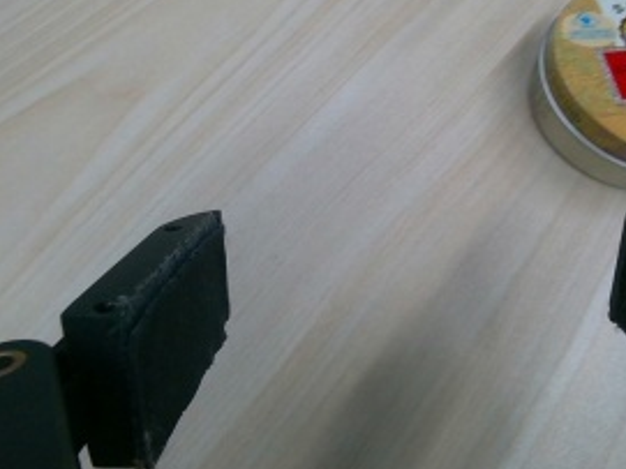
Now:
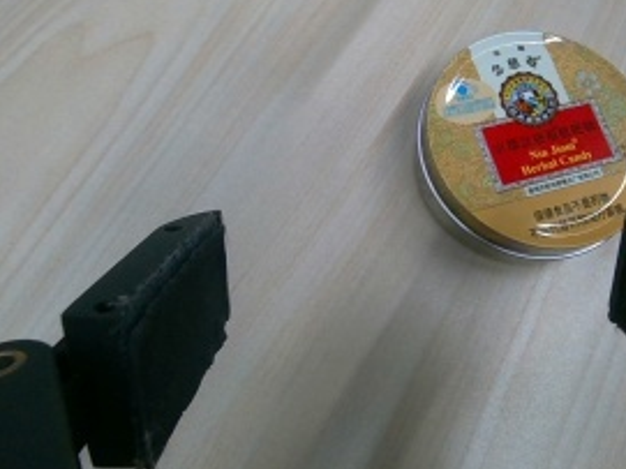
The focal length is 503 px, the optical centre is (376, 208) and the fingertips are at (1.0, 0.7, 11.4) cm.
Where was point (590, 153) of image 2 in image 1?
out of view
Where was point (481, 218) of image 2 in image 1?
[602, 122]
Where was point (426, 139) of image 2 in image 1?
[550, 55]
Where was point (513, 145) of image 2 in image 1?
out of view
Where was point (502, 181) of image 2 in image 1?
[621, 96]
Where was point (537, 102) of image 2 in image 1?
out of view
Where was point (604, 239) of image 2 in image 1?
out of view
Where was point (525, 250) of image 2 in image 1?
out of view
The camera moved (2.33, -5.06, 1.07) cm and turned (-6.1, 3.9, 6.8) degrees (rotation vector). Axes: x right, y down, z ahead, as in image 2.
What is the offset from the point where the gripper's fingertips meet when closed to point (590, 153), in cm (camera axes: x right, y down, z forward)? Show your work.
Match in image 1: out of view, so can't triangulate
Depth by eye ≈ 14.6 cm
Right of the camera = (x - centre x) × depth / focal length = (590 - 376) × 14.6 / 503 = 6.2 cm
Down from the camera = (y - centre y) × depth / focal length = (153 - 208) × 14.6 / 503 = -1.6 cm
Offset = (right, down, depth) - fingertips = (6.2, -1.6, 14.6) - (1.0, 0.7, 11.4) = (5.2, -2.3, 3.2) cm
Between the fingers? no
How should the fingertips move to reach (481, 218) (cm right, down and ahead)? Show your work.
Match in image 1: (602, 122)
Lens distortion: small
Corrected for the turn = (602, 122) rotated by (6.1, -3.9, -6.8) degrees = (553, 44)
Disparity in y = 44 - 218 = -174 px
Pixels from centre = 44 - 208 = -164 px
Depth = (focal length × move down - pixels from centre × move ahead) / disparity = (503 × (-5.06) - (-164) × 1.07) / (-174) = (-2545.18 - (-175.48)) / (-174) = -2369.7 / (-174) = 13.6 cm
Right of the camera = (x - centre x) × depth / focal length = (481 - 376) × 13.6 / 503 = 2.8 cm
Down from the camera = (y - centre y) × depth / focal length = (218 - 208) × 13.6 / 503 = 0.3 cm
Offset = (right, down, depth) - fingertips = (2.8, 0.3, 13.6) - (1.0, 0.7, 11.4) = (1.8, -0.4, 2.2) cm
Between the fingers? no
